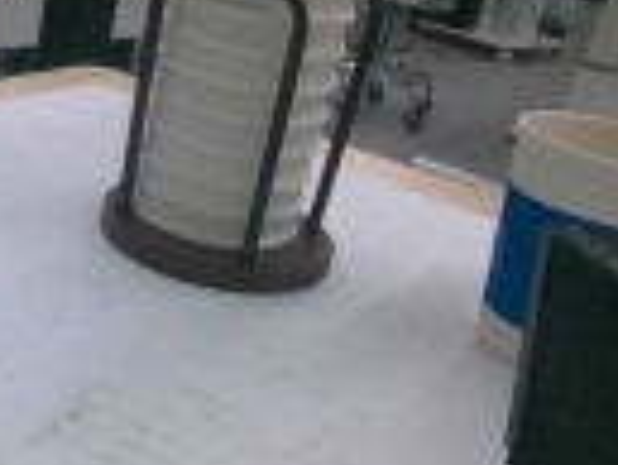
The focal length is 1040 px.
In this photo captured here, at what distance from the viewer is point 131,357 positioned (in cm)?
37.2

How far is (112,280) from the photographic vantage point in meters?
0.427

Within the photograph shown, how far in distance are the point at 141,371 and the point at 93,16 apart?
4.103ft

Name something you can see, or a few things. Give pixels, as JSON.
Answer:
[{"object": "cup", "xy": [601, 213]}]

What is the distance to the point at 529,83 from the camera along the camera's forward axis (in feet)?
14.247

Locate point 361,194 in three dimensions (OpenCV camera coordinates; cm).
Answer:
(2.6, -2.1, 61.8)

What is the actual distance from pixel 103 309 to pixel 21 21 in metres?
1.999

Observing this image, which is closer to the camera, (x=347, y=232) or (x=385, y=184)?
(x=347, y=232)

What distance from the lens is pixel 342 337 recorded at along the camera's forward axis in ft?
1.418

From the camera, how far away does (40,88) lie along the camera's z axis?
0.673m

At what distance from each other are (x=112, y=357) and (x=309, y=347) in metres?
0.085

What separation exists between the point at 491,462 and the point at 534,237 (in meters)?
0.097

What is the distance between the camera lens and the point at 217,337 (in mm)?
403

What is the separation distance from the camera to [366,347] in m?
0.432

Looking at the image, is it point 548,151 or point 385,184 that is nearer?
point 548,151

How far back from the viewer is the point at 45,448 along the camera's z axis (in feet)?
1.001

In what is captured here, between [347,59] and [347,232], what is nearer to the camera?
[347,59]

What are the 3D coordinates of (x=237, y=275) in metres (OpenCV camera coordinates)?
(-0.032, 0.018, 0.445)
